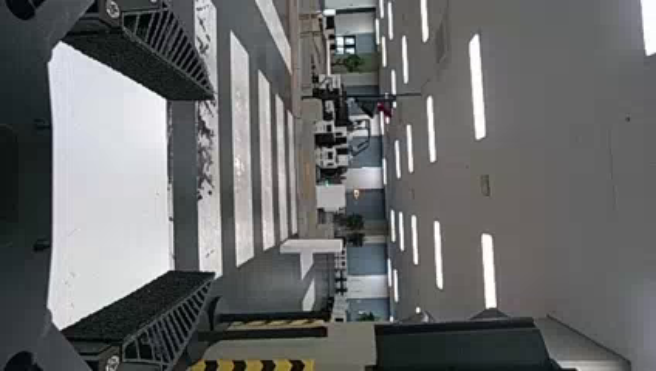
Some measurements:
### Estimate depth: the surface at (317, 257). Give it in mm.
9584 millimetres

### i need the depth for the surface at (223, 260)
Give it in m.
2.789 metres

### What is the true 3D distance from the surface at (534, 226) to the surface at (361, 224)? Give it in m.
10.671 metres

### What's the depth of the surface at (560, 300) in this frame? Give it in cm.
261.1 centimetres

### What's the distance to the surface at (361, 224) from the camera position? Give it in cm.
1353.8 centimetres

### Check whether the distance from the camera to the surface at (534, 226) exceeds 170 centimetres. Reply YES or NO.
YES

